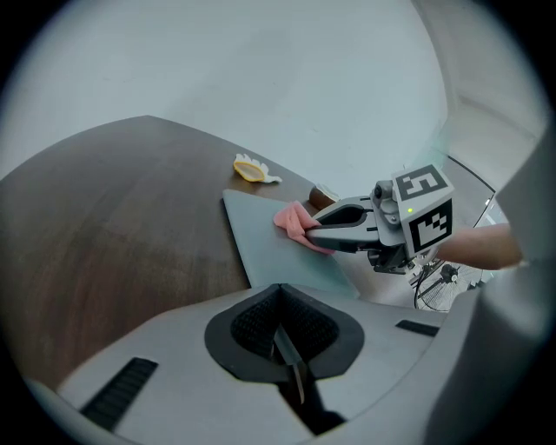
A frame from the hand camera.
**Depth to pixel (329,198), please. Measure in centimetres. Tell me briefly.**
Pixel (329,198) sits 40.6 centimetres from the camera.

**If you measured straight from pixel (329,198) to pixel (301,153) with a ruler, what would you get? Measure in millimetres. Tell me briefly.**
Pixel (329,198) and pixel (301,153) are 414 millimetres apart.

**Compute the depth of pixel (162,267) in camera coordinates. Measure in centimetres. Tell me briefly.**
The camera is separated from pixel (162,267) by 8.7 centimetres.

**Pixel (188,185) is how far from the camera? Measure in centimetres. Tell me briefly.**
Relative to the camera, pixel (188,185) sits at a depth of 17.9 centimetres.

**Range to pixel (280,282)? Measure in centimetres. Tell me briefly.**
Pixel (280,282) appears at a camera distance of 13.7 centimetres.

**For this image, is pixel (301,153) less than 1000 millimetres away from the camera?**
yes

